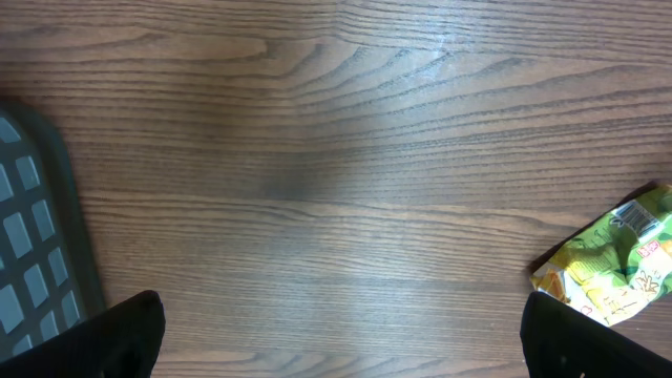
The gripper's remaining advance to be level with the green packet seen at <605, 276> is 14 centimetres.
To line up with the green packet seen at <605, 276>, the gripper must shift right.
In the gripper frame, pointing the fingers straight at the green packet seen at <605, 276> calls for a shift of 22 centimetres right and 11 centimetres down.
